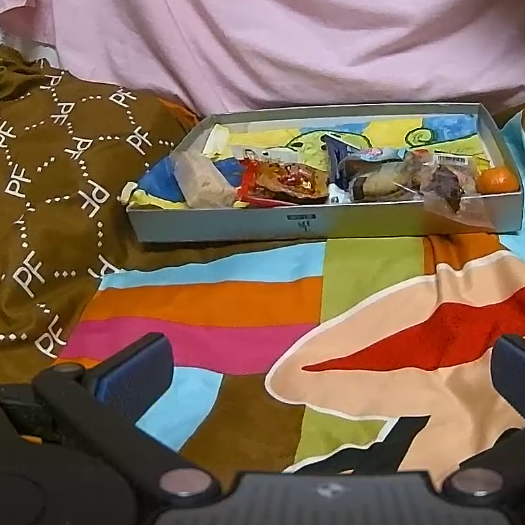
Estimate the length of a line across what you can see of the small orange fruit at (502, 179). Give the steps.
True span ≈ 3.3 cm
Edge pixels: (476, 181), (517, 178)
Span in the image = √((517 - 476)² + (181 - 178)²) = 41 px
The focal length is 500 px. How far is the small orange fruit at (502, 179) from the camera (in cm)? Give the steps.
Distance = focal length × true span / span in the image = 500 × 3.3 / 41 = 40.2 cm
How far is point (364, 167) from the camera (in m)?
0.442
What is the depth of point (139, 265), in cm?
44.2
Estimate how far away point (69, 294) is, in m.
0.373
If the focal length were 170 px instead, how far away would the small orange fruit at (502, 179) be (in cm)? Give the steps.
Distance = focal length × true span / span in the image = 170 × 3.3 / 41 = 13.7 cm
